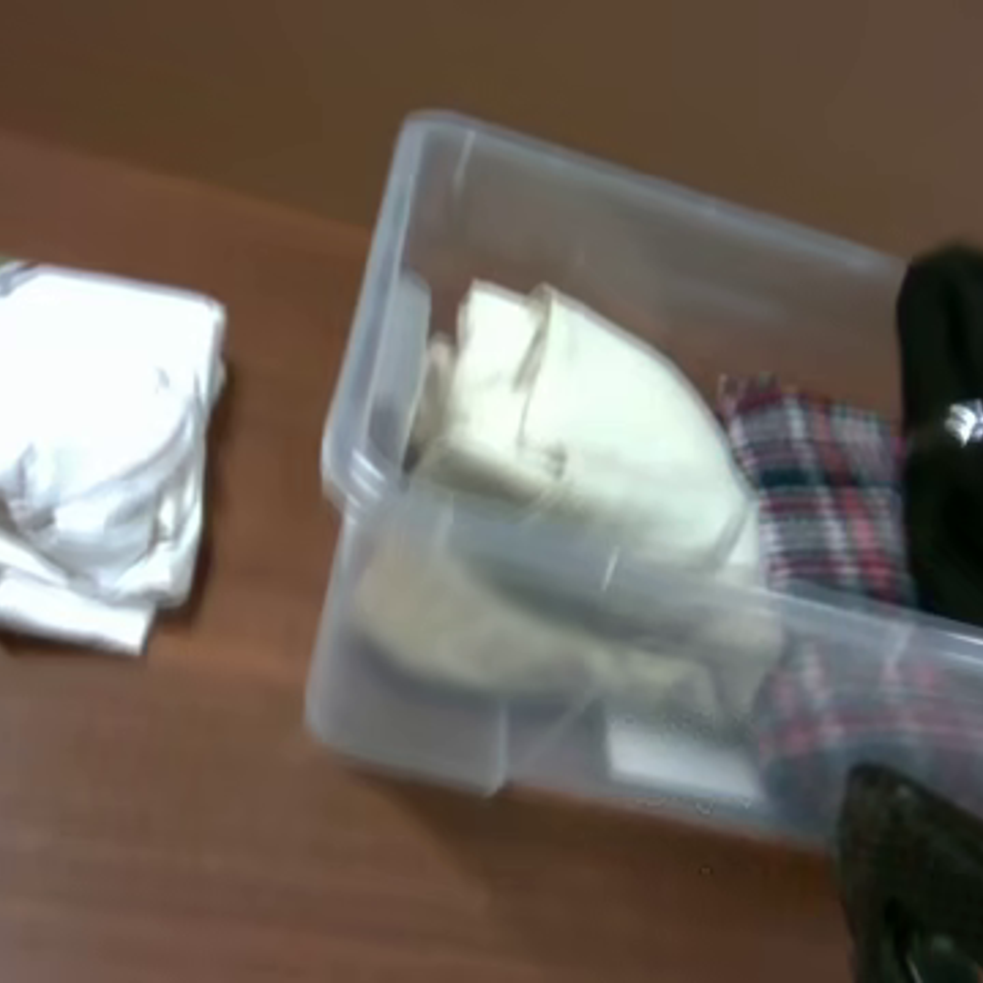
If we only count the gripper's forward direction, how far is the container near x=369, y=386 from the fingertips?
The container near x=369, y=386 is 15.6 cm ahead.

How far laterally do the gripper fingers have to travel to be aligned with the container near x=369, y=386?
Roughly 1.1 cm to the left for the container near x=369, y=386.

